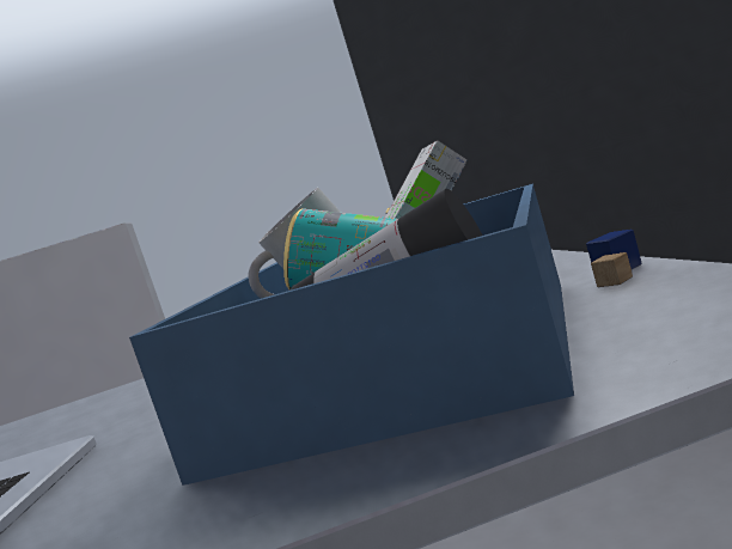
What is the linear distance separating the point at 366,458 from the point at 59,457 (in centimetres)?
38.8

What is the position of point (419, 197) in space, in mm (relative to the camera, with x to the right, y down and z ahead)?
(52, -74, 793)

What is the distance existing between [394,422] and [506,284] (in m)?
0.13

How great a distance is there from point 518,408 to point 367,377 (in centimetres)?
10.6

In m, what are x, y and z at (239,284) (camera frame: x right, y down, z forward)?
(-0.123, 0.009, 0.803)

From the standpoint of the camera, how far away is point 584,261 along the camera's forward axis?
1036mm

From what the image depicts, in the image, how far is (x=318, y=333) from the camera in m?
0.57

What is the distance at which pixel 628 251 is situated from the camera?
0.89 m

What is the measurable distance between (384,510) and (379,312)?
0.15 m

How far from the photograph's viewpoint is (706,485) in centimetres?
218.5

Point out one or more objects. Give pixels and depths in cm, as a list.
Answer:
- cube (611, 269): 83.9 cm

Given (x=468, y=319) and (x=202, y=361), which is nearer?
(x=468, y=319)

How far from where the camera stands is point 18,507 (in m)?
0.67

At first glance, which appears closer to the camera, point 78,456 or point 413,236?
point 413,236

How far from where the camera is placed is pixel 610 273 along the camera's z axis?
841 mm

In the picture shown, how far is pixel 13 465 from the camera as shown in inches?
32.27

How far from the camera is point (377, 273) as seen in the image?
1.834ft
